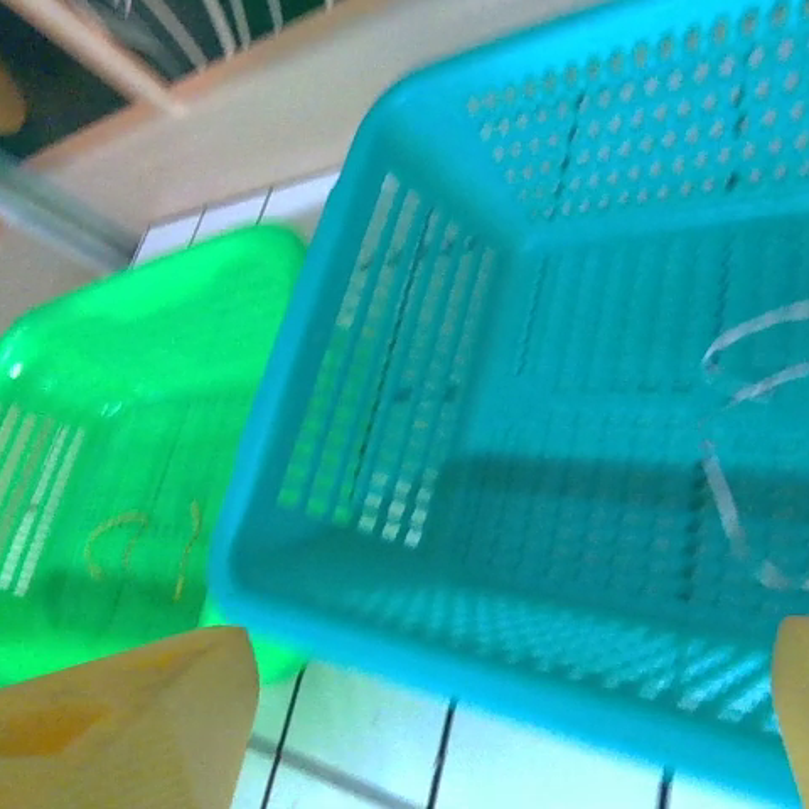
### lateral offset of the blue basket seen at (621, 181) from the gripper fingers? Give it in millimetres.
58 mm to the right.

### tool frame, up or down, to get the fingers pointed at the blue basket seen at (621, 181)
Move up.

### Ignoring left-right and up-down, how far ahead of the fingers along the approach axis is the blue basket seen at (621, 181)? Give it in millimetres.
I'd say 272 mm.

